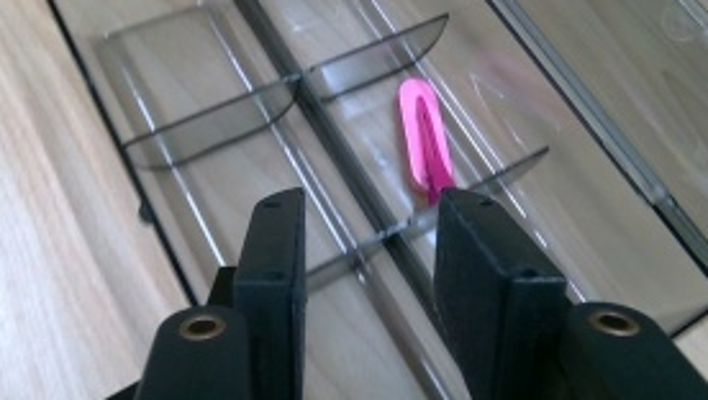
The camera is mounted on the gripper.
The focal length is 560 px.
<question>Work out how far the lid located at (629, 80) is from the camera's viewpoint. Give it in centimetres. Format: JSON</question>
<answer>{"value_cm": 23.4}</answer>
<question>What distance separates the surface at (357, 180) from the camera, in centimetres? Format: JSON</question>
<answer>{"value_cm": 19.3}</answer>
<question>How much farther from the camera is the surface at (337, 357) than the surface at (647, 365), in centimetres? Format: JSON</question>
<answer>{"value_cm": 11.0}</answer>
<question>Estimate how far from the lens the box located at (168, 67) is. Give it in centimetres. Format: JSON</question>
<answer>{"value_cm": 19.9}</answer>
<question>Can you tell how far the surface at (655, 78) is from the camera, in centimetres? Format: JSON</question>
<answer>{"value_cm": 23.7}</answer>
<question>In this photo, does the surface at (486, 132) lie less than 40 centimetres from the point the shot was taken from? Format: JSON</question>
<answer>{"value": true}</answer>
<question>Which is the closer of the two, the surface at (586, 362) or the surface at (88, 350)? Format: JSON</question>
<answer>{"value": "surface at (586, 362)"}</answer>
